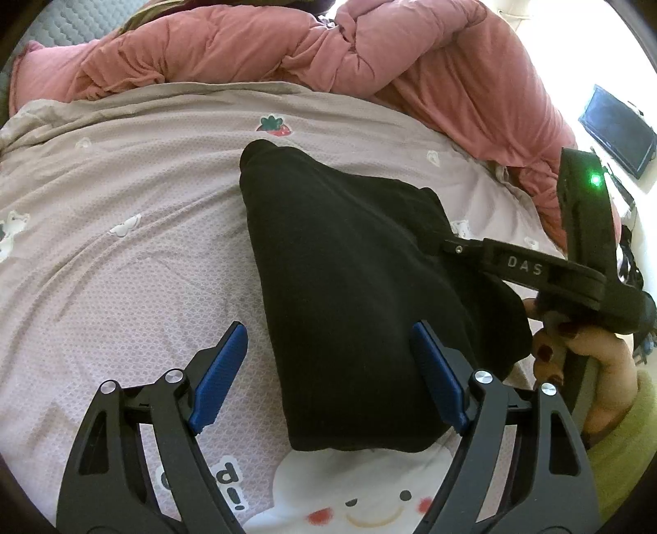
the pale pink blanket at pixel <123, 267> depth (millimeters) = 148
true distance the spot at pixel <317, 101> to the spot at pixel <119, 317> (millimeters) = 422
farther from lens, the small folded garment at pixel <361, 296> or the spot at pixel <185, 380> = small folded garment at pixel <361, 296>
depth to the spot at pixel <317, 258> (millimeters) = 124
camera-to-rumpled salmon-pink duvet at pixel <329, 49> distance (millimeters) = 326
